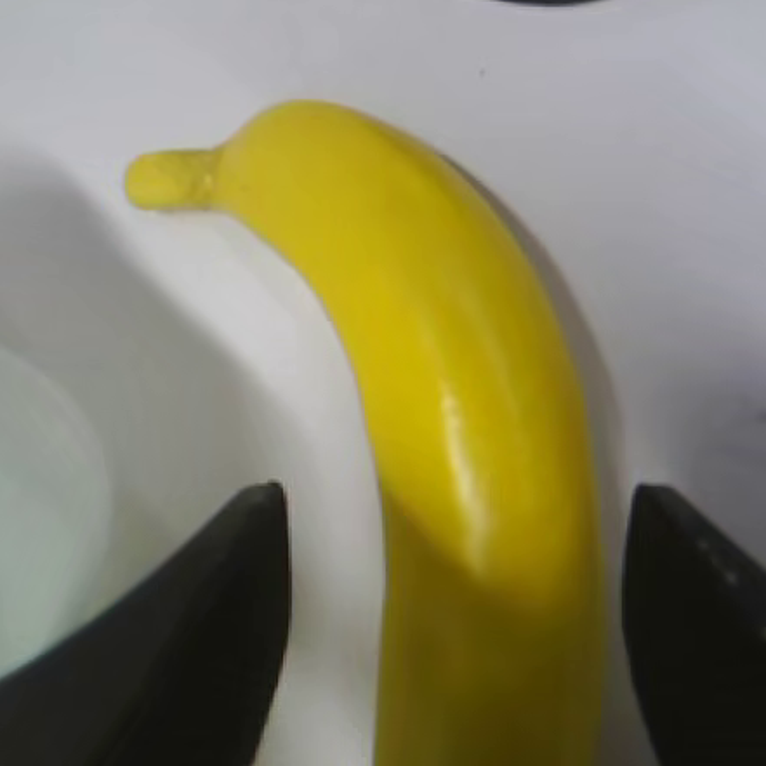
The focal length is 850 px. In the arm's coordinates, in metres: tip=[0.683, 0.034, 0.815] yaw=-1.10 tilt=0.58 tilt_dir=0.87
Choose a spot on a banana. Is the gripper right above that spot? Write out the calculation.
Banana: pixel (469, 417)
Where the gripper would land: (454, 568)
Offset right in the image ≈ 0.003 m
Offset up in the image ≈ 0.021 m
Image right, in the arm's axes = (cos(yaw), sin(yaw)) = (cos(-1.10), sin(-1.10)) = (0.454, -0.891)
Image up, in the arm's axes = (-sin(yaw), cos(yaw)) = (0.891, 0.454)
Move = offset right × image right + offset up × image up = 0.003 × (0.454, -0.891) + 0.021 × (0.891, 0.454) = (0.020, 0.007) m
New position = tip + move = (0.683, 0.034) + (0.020, 0.007) = (0.703, 0.041) m
Distance to move = √(0.020² + 0.007²) = 0.021 m
Lined up (within 0.02 m)? 0.021 ≥ 0.02, so no
